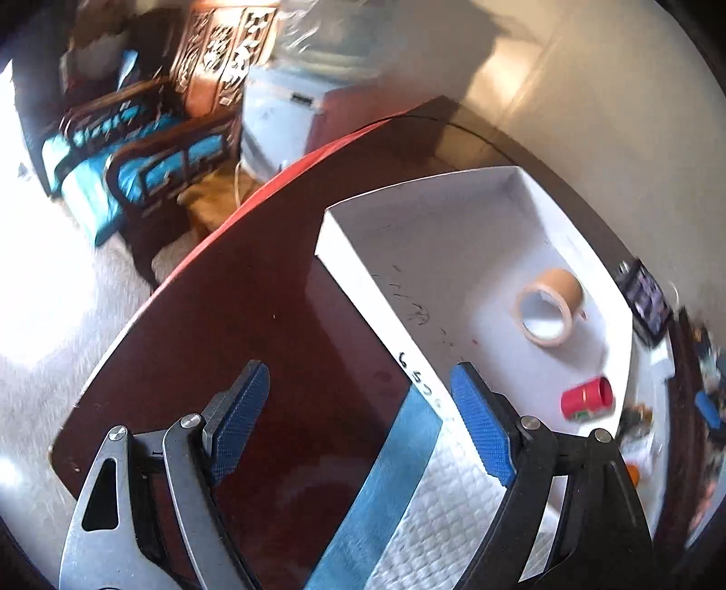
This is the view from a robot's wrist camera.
* **small red cup position in the image:** (588, 400)
* **dark red table pixel:** (254, 318)
* **d(the spot at pixel (452, 197), the spot at pixel (328, 330)):** 7.1 inches
